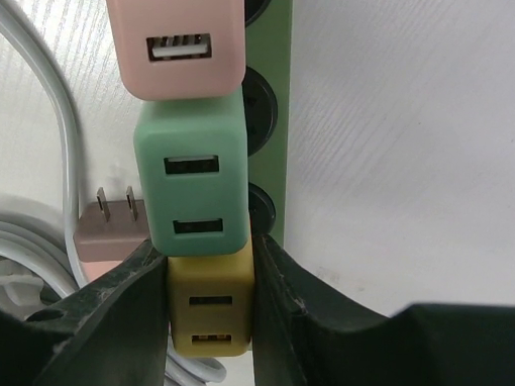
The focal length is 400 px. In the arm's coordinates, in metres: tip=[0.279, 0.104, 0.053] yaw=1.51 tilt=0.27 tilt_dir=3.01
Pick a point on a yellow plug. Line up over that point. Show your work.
Yellow plug: at (209, 312)
Where the gripper would land: (210, 237)
Offset right in the picture: about 0.000 m
Offset up in the picture: about 0.005 m (as if seen from straight overhead; perspective puts the point's pixel below the landing spot)
Picture right, in the arm's axes = (cos(yaw), sin(yaw)) = (cos(1.51), sin(1.51)) = (0.061, 0.998)
Picture up, in the arm's axes = (-sin(yaw), cos(yaw)) = (-0.998, 0.061)
Move = offset right * picture right + offset up * picture up = 0.000 * (0.061, 0.998) + 0.005 * (-0.998, 0.061) = (-0.005, 0.000) m
New position = tip + move = (0.279, 0.104) + (-0.005, 0.000) = (0.274, 0.104) m
Length of the move = sqrt((-0.005)^2 + 0.000^2) = 0.005 m
Lined up already (within 0.02 m)? 0.005 < 0.02, so yes
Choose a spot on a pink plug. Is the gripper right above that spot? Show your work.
Pink plug: at (169, 18)
Where the gripper would land: (210, 237)
Offset right in the picture: about -0.007 m
Offset up in the picture: about 0.084 m
Picture right, in the arm's axes = (cos(yaw), sin(yaw)) = (cos(1.51), sin(1.51)) = (0.061, 0.998)
Picture up, in the arm's axes = (-sin(yaw), cos(yaw)) = (-0.998, 0.061)
Move = offset right * picture right + offset up * picture up = -0.007 * (0.061, 0.998) + 0.084 * (-0.998, 0.061) = (-0.084, -0.002) m
New position = tip + move = (0.279, 0.104) + (-0.084, -0.002) = (0.195, 0.102) m
Length of the move = sqrt((-0.084)^2 + (-0.002)^2) = 0.084 m
Lined up (within 0.02 m)? 0.084 >= 0.02, so no
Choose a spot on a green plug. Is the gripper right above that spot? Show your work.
Green plug: at (193, 191)
Where the gripper would land: (210, 237)
Offset right in the picture: about -0.004 m
Offset up in the picture: about 0.045 m
Picture right, in the arm's axes = (cos(yaw), sin(yaw)) = (cos(1.51), sin(1.51)) = (0.061, 0.998)
Picture up, in the arm's axes = (-sin(yaw), cos(yaw)) = (-0.998, 0.061)
Move = offset right * picture right + offset up * picture up = -0.004 * (0.061, 0.998) + 0.045 * (-0.998, 0.061) = (-0.045, -0.001) m
New position = tip + move = (0.279, 0.104) + (-0.045, -0.001) = (0.234, 0.103) m
Length of the move = sqrt((-0.045)^2 + (-0.001)^2) = 0.045 m
Lined up (within 0.02 m)? 0.045 >= 0.02, so no
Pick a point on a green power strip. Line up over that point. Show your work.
Green power strip: at (269, 70)
Where the gripper would land: (210, 237)
Offset right in the picture: about 0.019 m
Offset up in the picture: about 0.058 m
Picture right, in the arm's axes = (cos(yaw), sin(yaw)) = (cos(1.51), sin(1.51)) = (0.061, 0.998)
Picture up, in the arm's axes = (-sin(yaw), cos(yaw)) = (-0.998, 0.061)
Move = offset right * picture right + offset up * picture up = 0.019 * (0.061, 0.998) + 0.058 * (-0.998, 0.061) = (-0.057, 0.022) m
New position = tip + move = (0.279, 0.104) + (-0.057, 0.022) = (0.222, 0.126) m
Length of the move = sqrt((-0.057)^2 + 0.022^2) = 0.061 m
Lined up already (within 0.02 m)? 0.061 >= 0.02, so no
